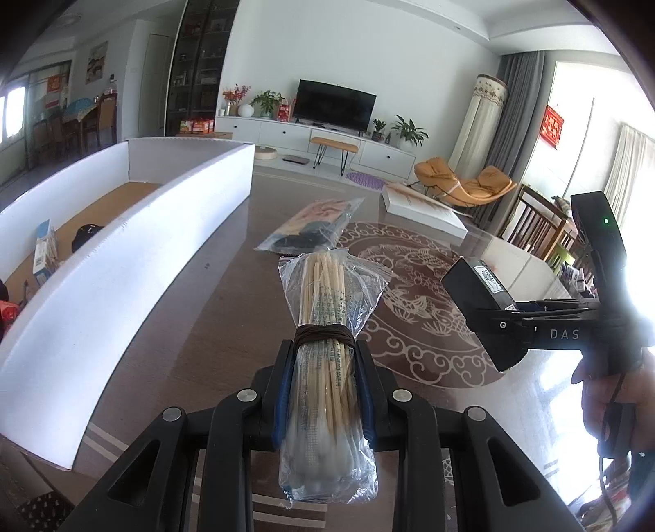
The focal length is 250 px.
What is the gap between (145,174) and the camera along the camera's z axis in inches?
15.79

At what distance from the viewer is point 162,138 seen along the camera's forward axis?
0.36 meters

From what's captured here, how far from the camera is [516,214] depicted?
1.95 meters

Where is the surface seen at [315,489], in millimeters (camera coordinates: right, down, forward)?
(-2, 74, 68)

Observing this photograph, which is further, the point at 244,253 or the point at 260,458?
the point at 244,253

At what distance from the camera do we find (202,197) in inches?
9.74

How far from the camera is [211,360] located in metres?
0.19

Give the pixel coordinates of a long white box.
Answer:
(135, 262)

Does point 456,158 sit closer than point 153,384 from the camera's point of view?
No

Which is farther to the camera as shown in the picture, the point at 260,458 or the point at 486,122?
the point at 486,122

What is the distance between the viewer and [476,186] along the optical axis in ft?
6.48

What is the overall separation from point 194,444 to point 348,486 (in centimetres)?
5.6

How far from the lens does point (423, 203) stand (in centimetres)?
56.0

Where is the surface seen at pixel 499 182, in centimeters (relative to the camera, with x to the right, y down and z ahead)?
(167.1, -94.2, 178.2)

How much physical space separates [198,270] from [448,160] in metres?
3.30

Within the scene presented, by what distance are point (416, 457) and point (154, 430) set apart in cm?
7.5

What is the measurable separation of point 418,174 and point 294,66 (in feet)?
6.44

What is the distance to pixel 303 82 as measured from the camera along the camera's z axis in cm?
223.8
